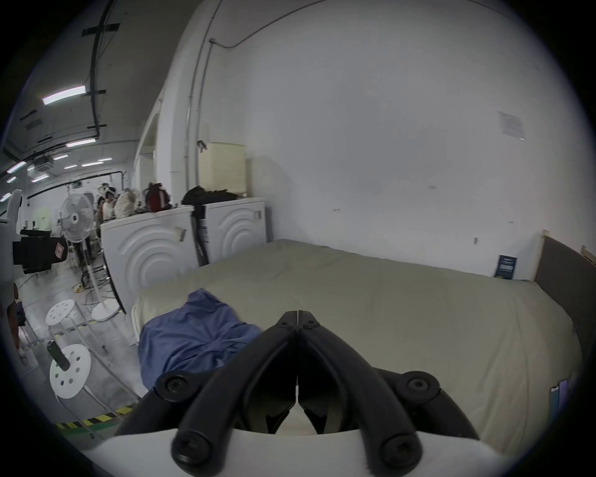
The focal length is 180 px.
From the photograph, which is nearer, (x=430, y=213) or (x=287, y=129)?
(x=430, y=213)

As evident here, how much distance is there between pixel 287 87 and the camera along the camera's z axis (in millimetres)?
1188

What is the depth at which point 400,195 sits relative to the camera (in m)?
0.957

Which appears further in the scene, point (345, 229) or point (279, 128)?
point (279, 128)

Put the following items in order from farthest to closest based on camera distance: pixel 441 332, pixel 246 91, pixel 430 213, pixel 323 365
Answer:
pixel 246 91 → pixel 430 213 → pixel 441 332 → pixel 323 365

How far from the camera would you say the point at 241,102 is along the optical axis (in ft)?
4.938

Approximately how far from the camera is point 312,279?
77.0cm

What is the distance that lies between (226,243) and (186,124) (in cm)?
150.6

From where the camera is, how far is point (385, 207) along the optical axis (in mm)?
1033

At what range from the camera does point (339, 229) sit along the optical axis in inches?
49.26

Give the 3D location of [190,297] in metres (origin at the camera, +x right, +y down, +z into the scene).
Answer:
(-0.405, 0.222, 0.560)

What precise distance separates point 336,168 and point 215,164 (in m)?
0.941

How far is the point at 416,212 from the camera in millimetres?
918

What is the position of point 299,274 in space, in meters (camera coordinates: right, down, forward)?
(0.004, 0.169, 0.811)

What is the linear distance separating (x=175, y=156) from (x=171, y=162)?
78 mm

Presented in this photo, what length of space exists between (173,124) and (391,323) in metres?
2.356

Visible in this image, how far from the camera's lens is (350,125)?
1.019m

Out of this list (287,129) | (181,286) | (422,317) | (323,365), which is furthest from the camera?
(287,129)

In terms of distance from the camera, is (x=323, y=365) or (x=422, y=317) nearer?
(x=323, y=365)

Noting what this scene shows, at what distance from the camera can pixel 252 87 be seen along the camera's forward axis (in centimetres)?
138.3

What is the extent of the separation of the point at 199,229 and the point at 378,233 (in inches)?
46.43

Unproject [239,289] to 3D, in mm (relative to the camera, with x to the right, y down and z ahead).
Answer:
(-246, 211, 691)

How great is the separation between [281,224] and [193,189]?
2.642 feet
